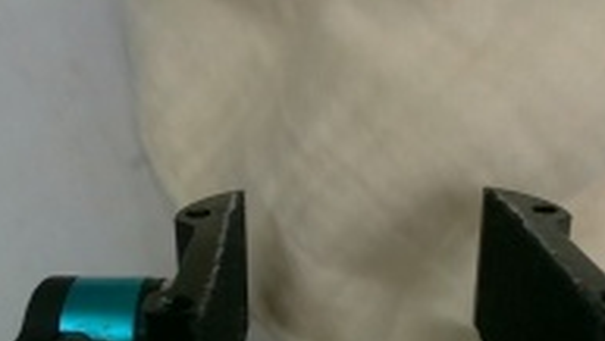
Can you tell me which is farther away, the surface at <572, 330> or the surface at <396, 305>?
surface at <396, 305>
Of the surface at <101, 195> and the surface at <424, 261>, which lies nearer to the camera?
surface at <424, 261>
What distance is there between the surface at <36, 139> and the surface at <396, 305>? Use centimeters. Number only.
10.1
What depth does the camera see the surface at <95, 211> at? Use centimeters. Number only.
15.0
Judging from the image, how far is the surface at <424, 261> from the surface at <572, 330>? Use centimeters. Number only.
4.2
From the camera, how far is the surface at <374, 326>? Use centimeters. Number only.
10.5
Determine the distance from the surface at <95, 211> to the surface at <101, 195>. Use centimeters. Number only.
0.4
